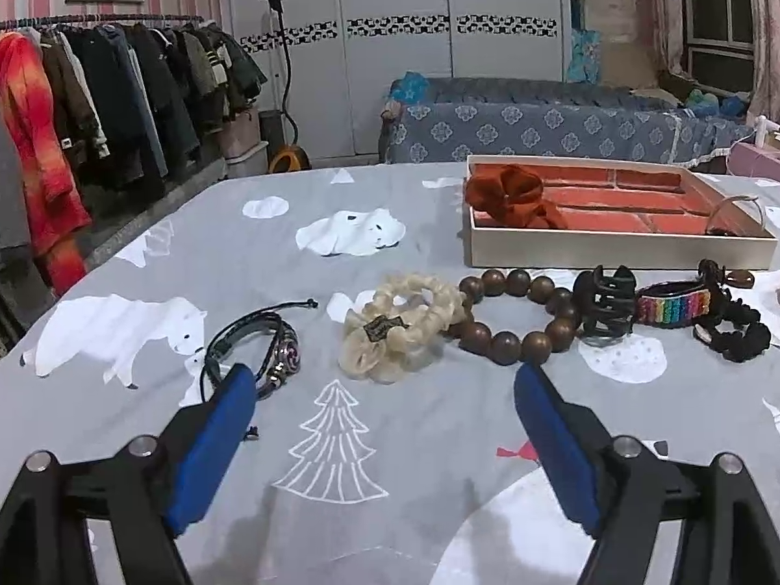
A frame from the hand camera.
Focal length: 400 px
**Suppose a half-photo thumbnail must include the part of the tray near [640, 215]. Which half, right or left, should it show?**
right

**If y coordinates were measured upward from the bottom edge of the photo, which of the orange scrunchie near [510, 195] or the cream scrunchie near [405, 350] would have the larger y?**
the orange scrunchie

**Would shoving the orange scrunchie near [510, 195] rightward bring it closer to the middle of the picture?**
no

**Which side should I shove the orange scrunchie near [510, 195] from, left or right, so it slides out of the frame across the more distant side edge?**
right

